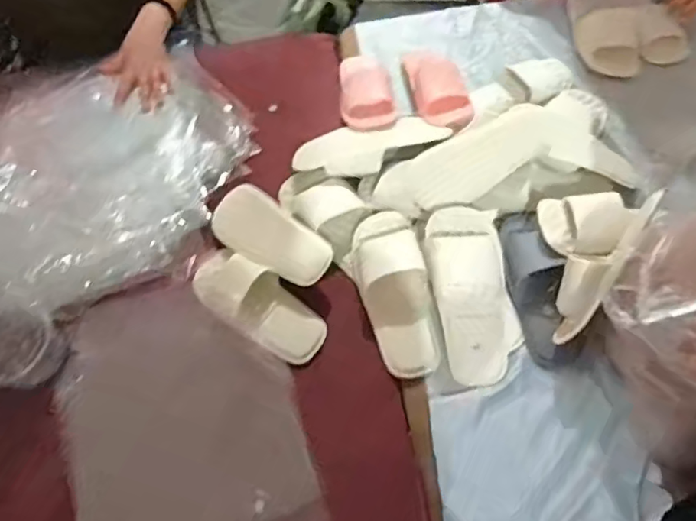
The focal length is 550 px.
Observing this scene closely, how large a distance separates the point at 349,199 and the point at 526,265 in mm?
288

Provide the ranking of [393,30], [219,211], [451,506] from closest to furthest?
[451,506] < [219,211] < [393,30]

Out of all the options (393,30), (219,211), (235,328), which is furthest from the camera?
(393,30)

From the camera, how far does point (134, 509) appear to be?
71.9 centimetres

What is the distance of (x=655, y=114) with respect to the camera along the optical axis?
94.1 centimetres

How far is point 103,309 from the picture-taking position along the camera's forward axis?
81.1 cm

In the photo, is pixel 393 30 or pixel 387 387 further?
pixel 393 30

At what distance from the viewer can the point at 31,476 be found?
743 millimetres

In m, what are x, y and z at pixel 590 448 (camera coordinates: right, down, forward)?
(0.312, 0.239, 0.704)

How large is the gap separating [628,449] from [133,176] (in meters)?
0.826

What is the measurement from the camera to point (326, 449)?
758 millimetres

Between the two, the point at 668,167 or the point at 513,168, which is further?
the point at 668,167

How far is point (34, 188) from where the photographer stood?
882mm

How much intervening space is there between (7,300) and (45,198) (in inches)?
7.30

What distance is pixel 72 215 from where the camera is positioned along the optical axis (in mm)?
851

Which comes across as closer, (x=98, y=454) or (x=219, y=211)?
(x=98, y=454)

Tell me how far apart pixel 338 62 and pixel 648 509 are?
0.857 m

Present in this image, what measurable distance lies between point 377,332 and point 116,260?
38.6cm

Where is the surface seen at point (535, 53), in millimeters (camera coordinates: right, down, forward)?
(357, -393, 1012)

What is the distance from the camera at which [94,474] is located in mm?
738

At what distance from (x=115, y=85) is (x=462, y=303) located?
2.449 ft

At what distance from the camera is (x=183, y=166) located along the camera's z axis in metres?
0.921

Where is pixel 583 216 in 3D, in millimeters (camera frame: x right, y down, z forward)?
(332, -62, 757)
